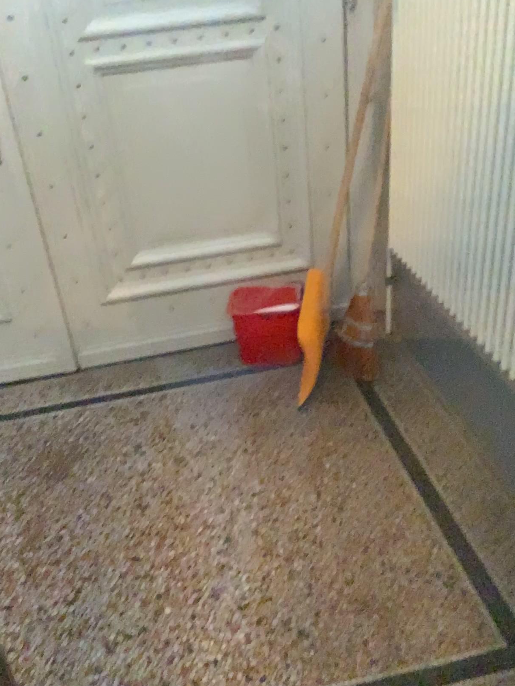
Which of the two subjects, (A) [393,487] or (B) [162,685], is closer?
(B) [162,685]

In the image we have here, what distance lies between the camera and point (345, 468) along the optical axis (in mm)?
2154

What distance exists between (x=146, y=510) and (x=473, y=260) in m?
1.24

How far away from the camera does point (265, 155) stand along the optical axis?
1.06 meters

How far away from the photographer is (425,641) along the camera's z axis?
64.8 inches

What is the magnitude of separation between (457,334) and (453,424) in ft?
1.00

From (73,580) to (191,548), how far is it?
0.34 meters

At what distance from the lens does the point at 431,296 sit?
7.83 feet

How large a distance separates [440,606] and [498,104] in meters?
1.26

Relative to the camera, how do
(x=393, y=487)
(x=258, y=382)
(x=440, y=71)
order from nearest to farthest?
(x=258, y=382) < (x=440, y=71) < (x=393, y=487)

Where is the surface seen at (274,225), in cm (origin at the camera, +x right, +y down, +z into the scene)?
(3, -19, 112)

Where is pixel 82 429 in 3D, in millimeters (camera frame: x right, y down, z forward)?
(-640, 319, 2514)

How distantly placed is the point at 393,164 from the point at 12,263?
1.89 metres

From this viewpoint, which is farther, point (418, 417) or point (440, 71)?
point (418, 417)

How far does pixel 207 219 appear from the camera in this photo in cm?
112

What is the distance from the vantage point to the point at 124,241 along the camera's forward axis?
1.08 meters

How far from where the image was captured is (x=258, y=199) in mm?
1091

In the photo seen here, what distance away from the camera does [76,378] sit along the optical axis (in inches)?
104

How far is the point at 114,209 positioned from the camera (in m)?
1.06

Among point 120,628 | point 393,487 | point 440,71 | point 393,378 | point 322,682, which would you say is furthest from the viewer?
point 393,378

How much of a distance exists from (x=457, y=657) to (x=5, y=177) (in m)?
1.43

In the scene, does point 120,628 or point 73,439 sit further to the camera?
point 73,439

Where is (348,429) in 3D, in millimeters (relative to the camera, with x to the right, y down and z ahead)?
(303, 290, 2278)
